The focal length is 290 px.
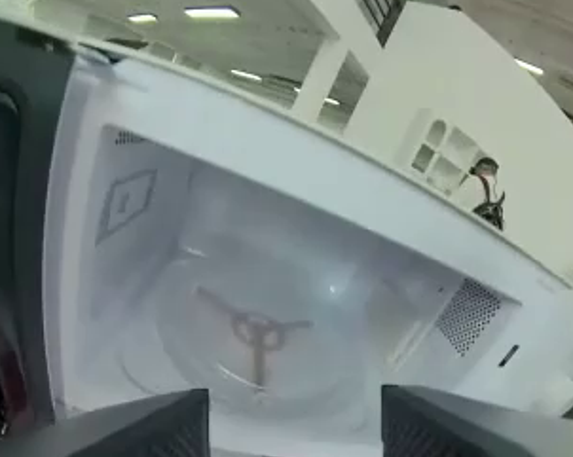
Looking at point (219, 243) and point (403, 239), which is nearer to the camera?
point (403, 239)

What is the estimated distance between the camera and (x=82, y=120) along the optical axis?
10.9 cm

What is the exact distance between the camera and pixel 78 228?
0.13m

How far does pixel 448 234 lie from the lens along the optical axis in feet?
0.46

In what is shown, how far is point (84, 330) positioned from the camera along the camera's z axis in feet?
0.53

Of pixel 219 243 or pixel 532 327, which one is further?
pixel 219 243

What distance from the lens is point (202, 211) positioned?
1.235ft

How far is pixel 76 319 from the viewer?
0.484ft

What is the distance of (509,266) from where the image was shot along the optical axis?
0.15 meters

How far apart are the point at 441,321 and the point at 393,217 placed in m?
0.17

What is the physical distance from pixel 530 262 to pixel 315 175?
0.508 ft

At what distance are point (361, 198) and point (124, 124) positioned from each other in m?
0.11

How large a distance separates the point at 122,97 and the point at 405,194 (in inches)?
5.27

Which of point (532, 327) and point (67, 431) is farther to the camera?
point (532, 327)

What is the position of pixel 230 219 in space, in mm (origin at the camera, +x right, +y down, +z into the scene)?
(-76, -13, 387)

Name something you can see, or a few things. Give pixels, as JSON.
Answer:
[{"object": "clear turntable plate", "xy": [270, 315]}]

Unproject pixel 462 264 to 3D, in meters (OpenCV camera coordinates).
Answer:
(0.102, 0.020, 0.149)

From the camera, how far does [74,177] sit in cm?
11.9
